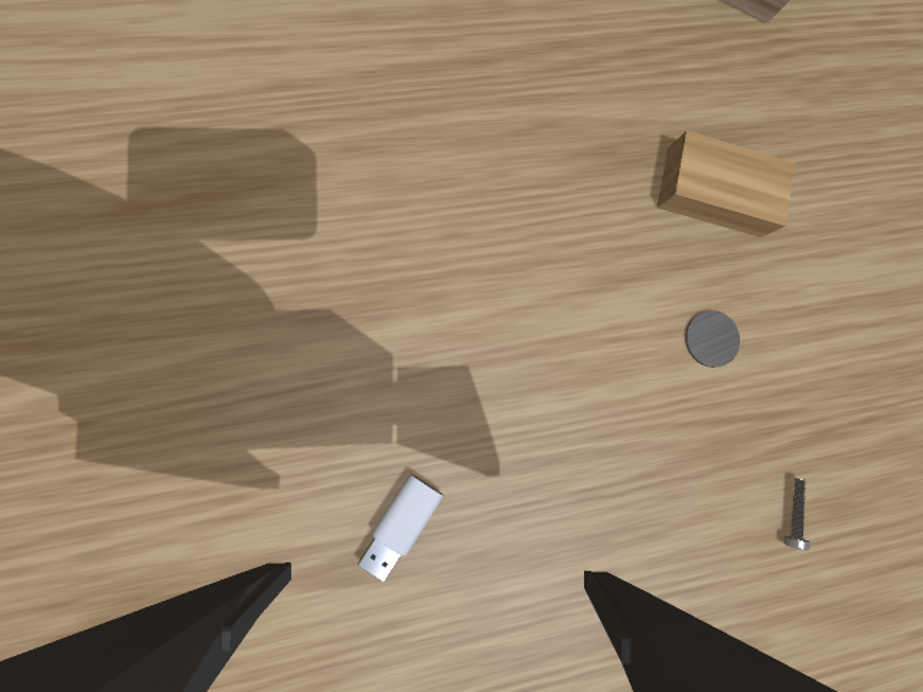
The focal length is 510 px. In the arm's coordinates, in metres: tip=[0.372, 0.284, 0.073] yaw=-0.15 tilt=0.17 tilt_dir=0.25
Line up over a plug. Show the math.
Plug: at (400, 526)
Where the gripper would land: (424, 525)
Offset right in the image ~ -0.010 m
Offset up in the image ~ 0.002 m
Image right, in the arm's axes = (cos(yaw), sin(yaw)) = (cos(-0.15), sin(-0.15)) = (0.989, -0.149)
Image up, in the arm's axes = (-sin(yaw), cos(yaw)) = (0.149, 0.989)
Move = offset right * image right + offset up * image up = -0.010 * (0.989, -0.149) + 0.002 * (0.149, 0.989) = (-0.010, 0.003) m
Goal = tip + move = (0.372, 0.284) + (-0.010, 0.003) = (0.362, 0.287) m
Distance to move = sqrt((-0.010)**2 + 0.003**2) = 0.010 m
Lined up already (within 0.02 m)? 0.010 < 0.02, so yes
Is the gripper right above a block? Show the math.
Block: at (726, 185)
Where the gripper would land: (424, 525)
Offset right in the image ~ 0.126 m
Offset up in the image ~ 0.146 m
Image right, in the arm's axes = (cos(yaw), sin(yaw)) = (cos(-0.15), sin(-0.15)) = (0.989, -0.149)
Image up, in the arm's axes = (-sin(yaw), cos(yaw)) = (0.149, 0.989)
Move = offset right * image right + offset up * image up = 0.126 * (0.989, -0.149) + 0.146 * (0.149, 0.989) = (0.146, 0.126) m
Goal = tip + move = (0.372, 0.284) + (0.146, 0.126) = (0.518, 0.410) m
Distance to move = sqrt(0.146**2 + 0.126**2) = 0.193 m
Lined up (within 0.02 m)? 0.193 >= 0.02, so no
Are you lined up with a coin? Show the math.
Coin: at (713, 339)
Where the gripper would land: (424, 525)
Offset right in the image ~ 0.126 m
Offset up in the image ~ 0.081 m
Image right, in the arm's axes = (cos(yaw), sin(yaw)) = (cos(-0.15), sin(-0.15)) = (0.989, -0.149)
Image up, in the arm's axes = (-sin(yaw), cos(yaw)) = (0.149, 0.989)
Move = offset right * image right + offset up * image up = 0.126 * (0.989, -0.149) + 0.081 * (0.149, 0.989) = (0.137, 0.061) m
Goal = tip + move = (0.372, 0.284) + (0.137, 0.061) = (0.509, 0.345) m
Distance to move = sqrt(0.137**2 + 0.061**2) = 0.150 m
Lined up (within 0.02 m)? 0.150 >= 0.02, so no
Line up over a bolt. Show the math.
Bolt: at (798, 518)
Where the gripper would land: (424, 525)
Offset right in the image ~ 0.160 m
Offset up in the image ~ 0.003 m
Image right, in the arm's axes = (cos(yaw), sin(yaw)) = (cos(-0.15), sin(-0.15)) = (0.989, -0.149)
Image up, in the arm's axes = (-sin(yaw), cos(yaw)) = (0.149, 0.989)
Move = offset right * image right + offset up * image up = 0.160 * (0.989, -0.149) + 0.003 * (0.149, 0.989) = (0.159, -0.021) m
Goal = tip + move = (0.372, 0.284) + (0.159, -0.021) = (0.531, 0.263) m
Distance to move = sqrt(0.159**2 + (-0.021)**2) = 0.160 m
Lined up already (within 0.02 m)? 0.160 >= 0.02, so no
